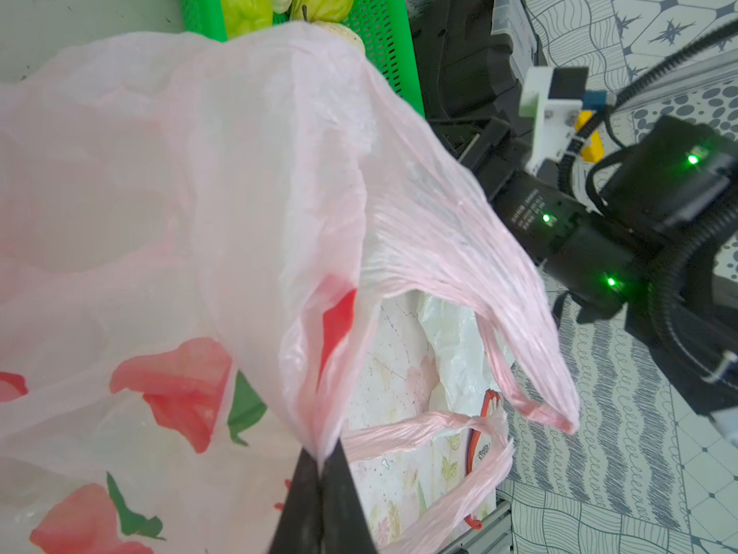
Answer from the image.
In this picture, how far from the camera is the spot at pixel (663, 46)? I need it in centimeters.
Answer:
62.5 centimeters
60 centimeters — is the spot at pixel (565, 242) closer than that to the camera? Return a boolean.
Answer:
true
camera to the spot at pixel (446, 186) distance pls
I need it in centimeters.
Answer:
11.8 centimeters
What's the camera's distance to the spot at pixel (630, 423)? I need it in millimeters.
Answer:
682 millimeters
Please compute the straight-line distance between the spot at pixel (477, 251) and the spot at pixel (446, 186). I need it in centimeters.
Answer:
2.3 centimeters
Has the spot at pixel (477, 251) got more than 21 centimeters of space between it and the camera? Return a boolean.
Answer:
false
